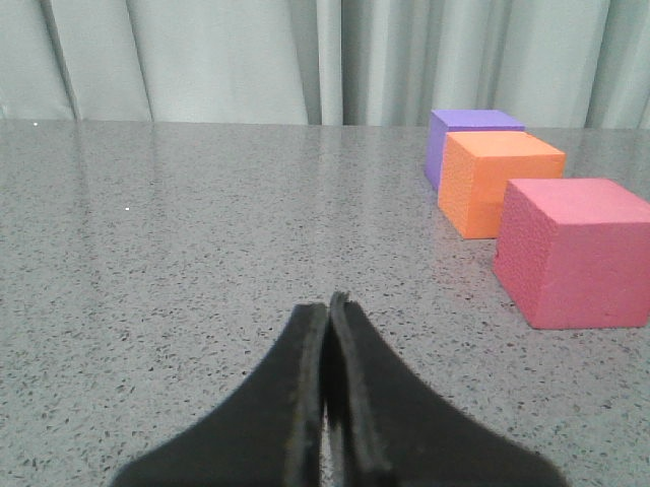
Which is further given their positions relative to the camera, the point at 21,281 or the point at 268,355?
the point at 21,281

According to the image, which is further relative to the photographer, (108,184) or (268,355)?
(108,184)

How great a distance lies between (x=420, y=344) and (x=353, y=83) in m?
0.473

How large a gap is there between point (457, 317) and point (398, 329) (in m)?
0.033

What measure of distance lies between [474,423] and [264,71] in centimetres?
59.0

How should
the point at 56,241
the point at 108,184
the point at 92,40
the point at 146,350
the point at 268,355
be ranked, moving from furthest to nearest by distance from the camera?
the point at 92,40 → the point at 108,184 → the point at 56,241 → the point at 146,350 → the point at 268,355

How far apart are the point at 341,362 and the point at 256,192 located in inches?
13.16

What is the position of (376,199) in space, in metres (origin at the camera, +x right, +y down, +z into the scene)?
(0.041, -0.018, 0.408)

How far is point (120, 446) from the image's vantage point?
0.606ft

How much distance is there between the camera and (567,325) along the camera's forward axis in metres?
0.250

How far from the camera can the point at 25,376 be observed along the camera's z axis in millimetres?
217

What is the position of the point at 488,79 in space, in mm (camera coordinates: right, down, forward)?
(213, -186, 658)

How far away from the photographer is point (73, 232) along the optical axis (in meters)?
0.344

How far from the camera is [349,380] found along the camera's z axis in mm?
84

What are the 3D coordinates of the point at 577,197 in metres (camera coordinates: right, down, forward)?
(0.129, -0.012, 0.257)

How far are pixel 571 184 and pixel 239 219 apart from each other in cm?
22.1

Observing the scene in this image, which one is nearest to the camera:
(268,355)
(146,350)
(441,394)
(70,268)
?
(268,355)

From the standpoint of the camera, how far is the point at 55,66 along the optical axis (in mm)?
609

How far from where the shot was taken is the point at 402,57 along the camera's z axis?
0.638 meters

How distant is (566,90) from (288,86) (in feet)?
1.123

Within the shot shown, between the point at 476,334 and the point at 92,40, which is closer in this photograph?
the point at 476,334

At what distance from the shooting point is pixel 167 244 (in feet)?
1.089

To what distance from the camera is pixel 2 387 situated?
0.693 ft
